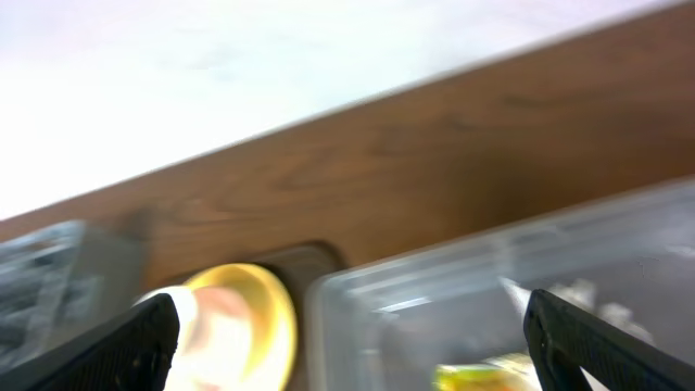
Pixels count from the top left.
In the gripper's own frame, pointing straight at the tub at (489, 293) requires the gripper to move down.
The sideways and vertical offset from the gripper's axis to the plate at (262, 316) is 8.9cm to the left and 20.5cm down.
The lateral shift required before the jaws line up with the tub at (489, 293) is 12.7cm to the right.
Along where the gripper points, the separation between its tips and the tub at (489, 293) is 17.5cm.
